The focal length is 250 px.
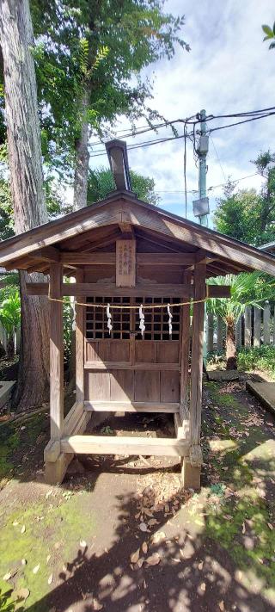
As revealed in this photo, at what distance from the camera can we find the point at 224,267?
11.4 feet

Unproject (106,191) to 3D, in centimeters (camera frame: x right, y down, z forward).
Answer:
(-123, -447, 996)

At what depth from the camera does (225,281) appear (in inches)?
262

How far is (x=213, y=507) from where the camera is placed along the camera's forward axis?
278cm

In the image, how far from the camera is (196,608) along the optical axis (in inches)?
76.0

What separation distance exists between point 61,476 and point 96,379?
1.45 metres

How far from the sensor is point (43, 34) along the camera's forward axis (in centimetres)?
640

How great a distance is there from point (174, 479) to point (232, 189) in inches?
516

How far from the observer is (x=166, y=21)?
7008 mm

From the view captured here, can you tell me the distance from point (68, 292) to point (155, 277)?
4.97 ft

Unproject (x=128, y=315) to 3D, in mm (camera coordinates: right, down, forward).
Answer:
(-146, 153, 4121)

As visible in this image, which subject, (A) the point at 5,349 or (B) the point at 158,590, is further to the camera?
(A) the point at 5,349

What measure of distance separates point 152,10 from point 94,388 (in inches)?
375

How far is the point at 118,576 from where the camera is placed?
7.04 ft

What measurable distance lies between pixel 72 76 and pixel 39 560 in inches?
342

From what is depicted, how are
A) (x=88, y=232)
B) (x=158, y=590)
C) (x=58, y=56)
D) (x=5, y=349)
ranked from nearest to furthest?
(x=158, y=590), (x=88, y=232), (x=58, y=56), (x=5, y=349)

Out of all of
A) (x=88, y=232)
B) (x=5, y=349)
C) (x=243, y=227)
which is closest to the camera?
(x=88, y=232)

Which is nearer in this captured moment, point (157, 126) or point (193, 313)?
point (193, 313)

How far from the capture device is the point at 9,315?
24.2 feet

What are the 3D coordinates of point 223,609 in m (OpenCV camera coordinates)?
(0.65, 2.28, 1.91)

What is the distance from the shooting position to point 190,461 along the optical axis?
9.61 feet

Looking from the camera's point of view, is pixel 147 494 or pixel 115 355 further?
pixel 115 355

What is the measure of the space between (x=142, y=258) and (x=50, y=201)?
6724 millimetres
